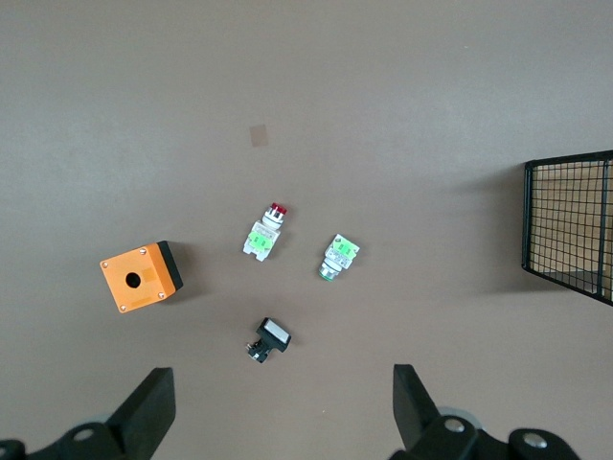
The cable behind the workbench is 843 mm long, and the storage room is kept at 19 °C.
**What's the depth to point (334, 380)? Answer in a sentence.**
Relative to the camera, point (334, 380) sits at a depth of 581 millimeters.

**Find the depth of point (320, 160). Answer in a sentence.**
The camera's distance to point (320, 160) comes out to 536 millimeters.

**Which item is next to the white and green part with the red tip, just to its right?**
Another white and green part, without a red tip, is next to it on the right.

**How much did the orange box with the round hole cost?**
The photo can't show what the orange box cost.

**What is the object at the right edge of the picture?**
It is a black wire mesh basket.

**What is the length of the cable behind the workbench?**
The cable is 843 mm long.

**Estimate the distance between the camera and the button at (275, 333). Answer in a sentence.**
In this image, the depth of the button at (275, 333) is roughly 546 millimeters.

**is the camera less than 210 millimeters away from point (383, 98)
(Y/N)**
N

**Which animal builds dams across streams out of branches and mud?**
The beaver builds dams out of branches and mud.

